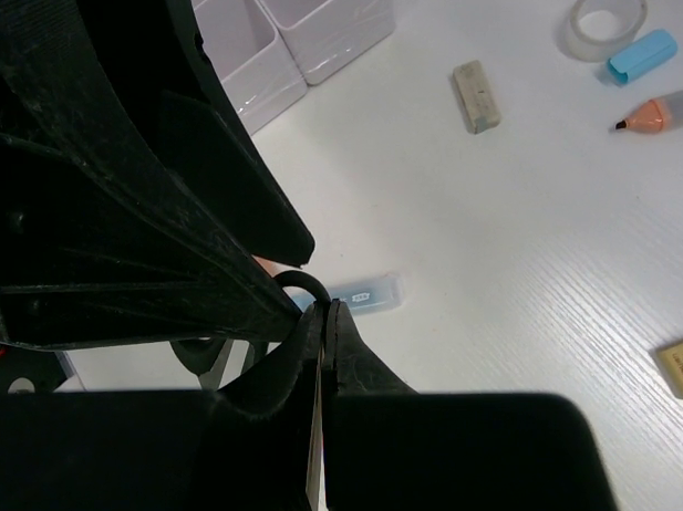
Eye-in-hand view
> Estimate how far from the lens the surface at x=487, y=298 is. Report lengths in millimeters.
Around 303 millimeters
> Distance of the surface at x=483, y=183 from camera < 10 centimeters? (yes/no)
No
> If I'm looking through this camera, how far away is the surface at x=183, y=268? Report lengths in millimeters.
Around 118 millimeters
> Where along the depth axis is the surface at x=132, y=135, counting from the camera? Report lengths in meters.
Around 0.092 meters
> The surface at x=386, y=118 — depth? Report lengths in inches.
Around 13.9 inches
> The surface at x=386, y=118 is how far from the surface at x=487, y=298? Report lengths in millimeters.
Around 162 millimeters
